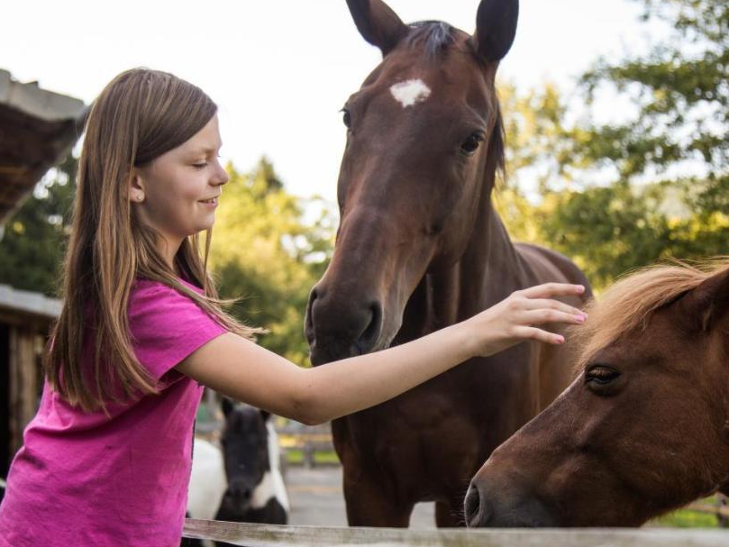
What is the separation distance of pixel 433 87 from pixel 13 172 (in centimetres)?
655

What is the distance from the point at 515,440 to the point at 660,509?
0.35 m

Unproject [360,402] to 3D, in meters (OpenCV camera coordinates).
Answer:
(-0.01, 0.24, 1.89)

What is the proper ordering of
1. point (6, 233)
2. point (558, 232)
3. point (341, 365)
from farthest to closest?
point (6, 233), point (558, 232), point (341, 365)

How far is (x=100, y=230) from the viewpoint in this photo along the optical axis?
2.07 meters

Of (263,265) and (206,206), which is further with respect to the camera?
(263,265)

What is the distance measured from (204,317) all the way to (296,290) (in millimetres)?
40549

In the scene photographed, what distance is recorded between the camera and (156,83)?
2.17m

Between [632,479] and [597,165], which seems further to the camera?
[597,165]

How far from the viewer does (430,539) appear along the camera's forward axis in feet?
5.75

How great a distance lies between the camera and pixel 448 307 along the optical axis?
3539 millimetres

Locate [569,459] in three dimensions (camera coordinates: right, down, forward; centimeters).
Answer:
(42, 39, 215)

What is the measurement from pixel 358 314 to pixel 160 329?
683 mm

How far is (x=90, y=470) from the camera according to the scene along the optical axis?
2056 millimetres

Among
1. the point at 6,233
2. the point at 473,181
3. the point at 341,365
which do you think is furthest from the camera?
the point at 6,233

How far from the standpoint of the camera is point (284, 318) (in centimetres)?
3966

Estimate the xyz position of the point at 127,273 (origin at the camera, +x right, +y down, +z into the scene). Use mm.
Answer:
(-462, 0, 2028)

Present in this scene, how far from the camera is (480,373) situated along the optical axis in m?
3.46

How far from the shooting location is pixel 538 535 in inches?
58.1

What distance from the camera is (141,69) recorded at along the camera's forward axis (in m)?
2.22

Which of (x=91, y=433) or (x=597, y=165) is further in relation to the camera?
(x=597, y=165)

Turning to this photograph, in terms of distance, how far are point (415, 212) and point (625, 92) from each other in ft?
64.6

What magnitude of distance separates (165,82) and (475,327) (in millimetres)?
857
